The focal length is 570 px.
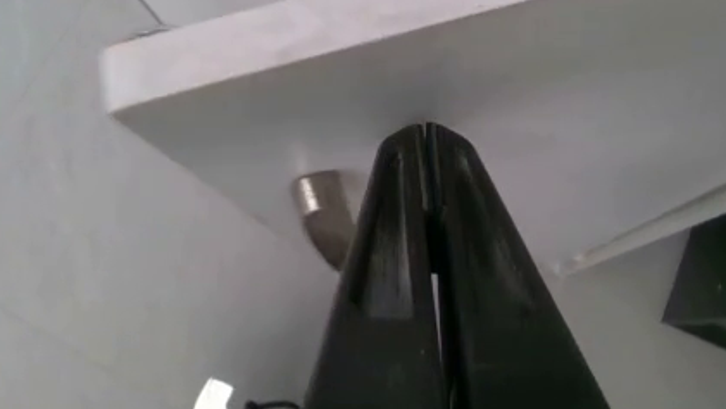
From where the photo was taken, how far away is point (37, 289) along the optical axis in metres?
1.037

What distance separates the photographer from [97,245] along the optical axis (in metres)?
1.033

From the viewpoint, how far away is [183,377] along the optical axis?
3.172 ft

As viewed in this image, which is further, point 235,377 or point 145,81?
point 235,377

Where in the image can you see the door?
[561, 30]

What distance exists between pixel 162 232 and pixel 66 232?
0.612 ft

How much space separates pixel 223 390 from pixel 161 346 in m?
0.135

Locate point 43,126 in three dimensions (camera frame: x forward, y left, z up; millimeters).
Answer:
(1099, 615, 151)

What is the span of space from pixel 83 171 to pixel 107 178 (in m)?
0.053

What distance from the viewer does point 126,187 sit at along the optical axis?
3.424ft

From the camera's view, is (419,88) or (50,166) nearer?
(419,88)

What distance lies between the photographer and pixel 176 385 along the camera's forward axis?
3.167 ft

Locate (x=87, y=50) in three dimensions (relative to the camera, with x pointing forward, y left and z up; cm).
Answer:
(112.5, 55.0, 30.7)

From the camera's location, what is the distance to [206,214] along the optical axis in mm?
1010

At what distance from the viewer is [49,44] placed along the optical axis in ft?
3.751

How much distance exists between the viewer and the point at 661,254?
2.895 feet

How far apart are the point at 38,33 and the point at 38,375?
0.668 m

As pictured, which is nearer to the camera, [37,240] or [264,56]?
[264,56]
